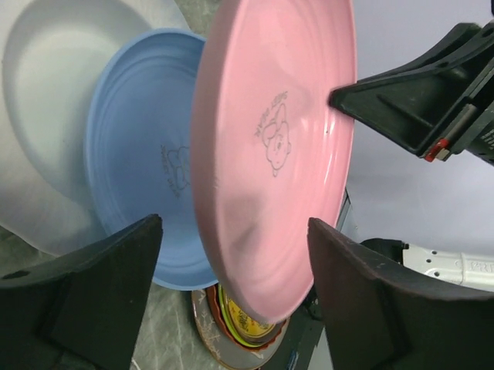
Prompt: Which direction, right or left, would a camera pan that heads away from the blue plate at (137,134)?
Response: right

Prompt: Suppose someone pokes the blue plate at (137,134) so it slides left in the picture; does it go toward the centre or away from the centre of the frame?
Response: away from the centre

